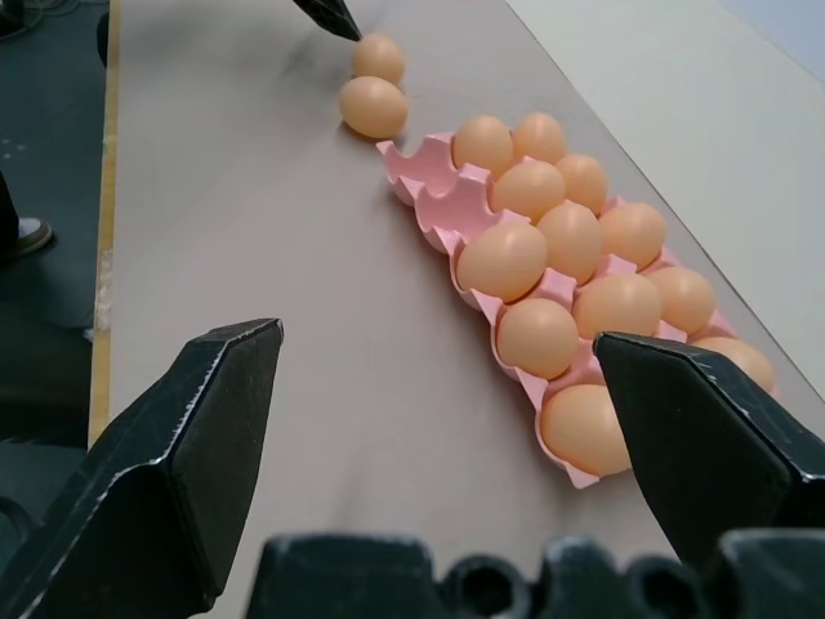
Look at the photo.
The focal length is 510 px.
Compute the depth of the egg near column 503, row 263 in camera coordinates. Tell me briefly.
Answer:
Estimated at 25.0 cm.
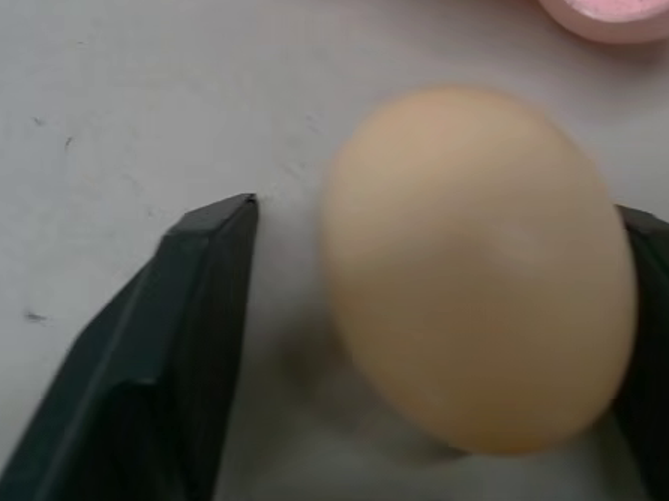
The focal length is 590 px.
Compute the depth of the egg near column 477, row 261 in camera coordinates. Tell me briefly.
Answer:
Estimated at 6.1 cm.
